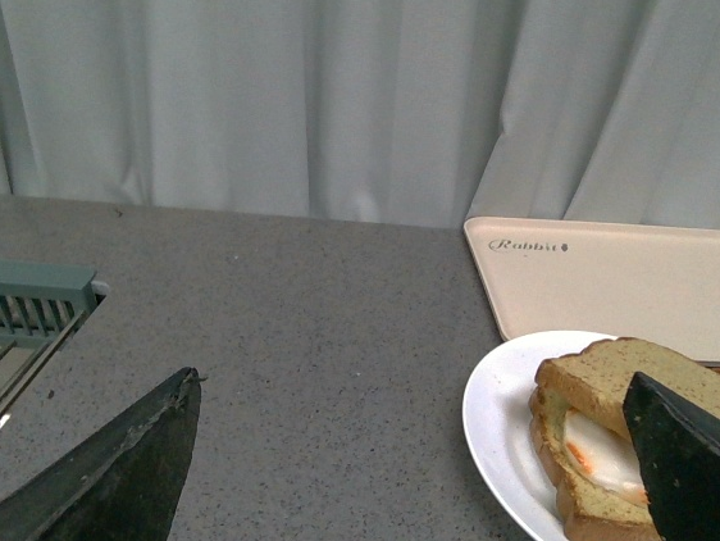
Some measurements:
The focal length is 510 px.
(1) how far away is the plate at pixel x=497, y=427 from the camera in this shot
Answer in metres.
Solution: Estimated at 0.357 m.
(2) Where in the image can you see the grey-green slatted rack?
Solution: x=10, y=318
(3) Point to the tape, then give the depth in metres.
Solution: This photo doesn't show any tape.
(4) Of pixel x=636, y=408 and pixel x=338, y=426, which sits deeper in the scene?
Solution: Pixel x=338, y=426 is deeper.
